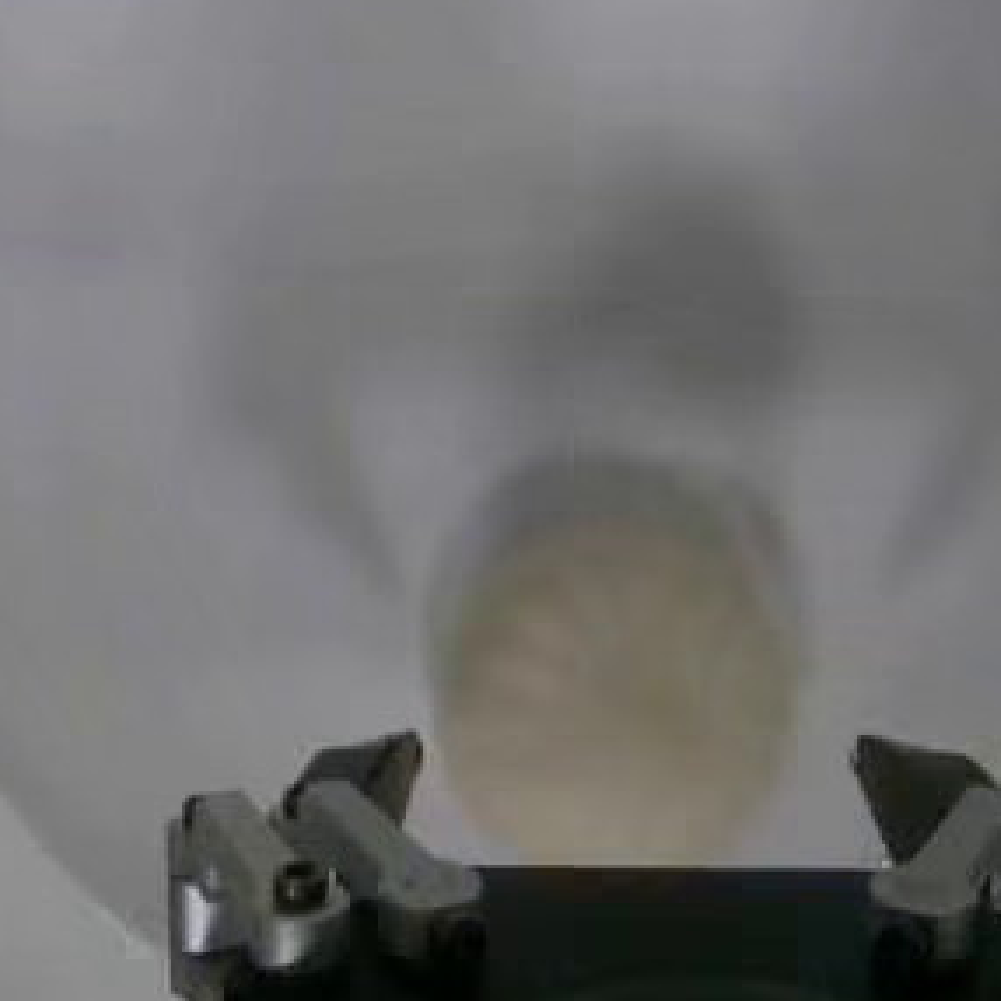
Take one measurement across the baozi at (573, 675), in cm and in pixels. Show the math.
Real size: about 8.5 cm
Edge pixels: (446, 675), (796, 675)
Size in pixels = 796 - 446 = 350 px
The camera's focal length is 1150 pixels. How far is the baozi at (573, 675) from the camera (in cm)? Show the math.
Depth = focal length * real size / size in pixels = 1150 * 8.5 / 350 = 27.9 cm
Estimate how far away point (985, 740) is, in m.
0.29
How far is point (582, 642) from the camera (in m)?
0.27
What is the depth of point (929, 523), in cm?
28.3
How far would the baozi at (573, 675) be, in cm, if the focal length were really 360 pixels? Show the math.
Depth = focal length * real size / size in pixels = 360 * 8.5 / 350 = 8.7 cm
